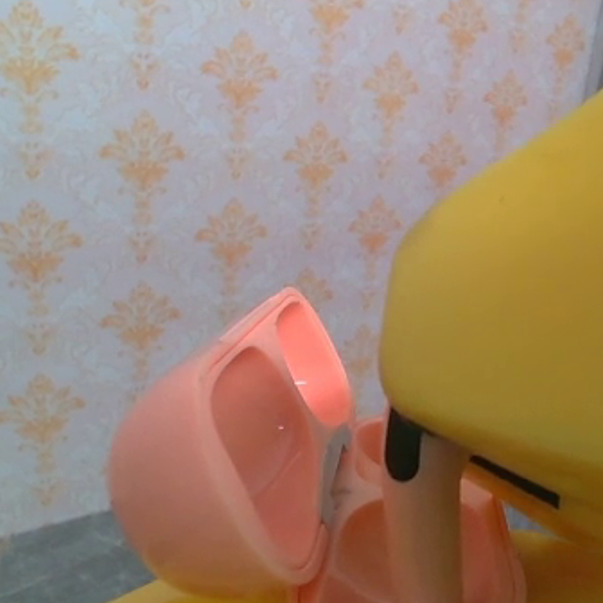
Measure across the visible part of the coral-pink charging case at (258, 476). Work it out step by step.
True span ≈ 2.5 cm
Edges: (177, 366), (321, 561)
Span in pixels = √((321 - 177)² + (561 - 366)²) = 242 px
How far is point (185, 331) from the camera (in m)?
0.56
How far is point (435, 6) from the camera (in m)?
0.61
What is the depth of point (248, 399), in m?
0.08
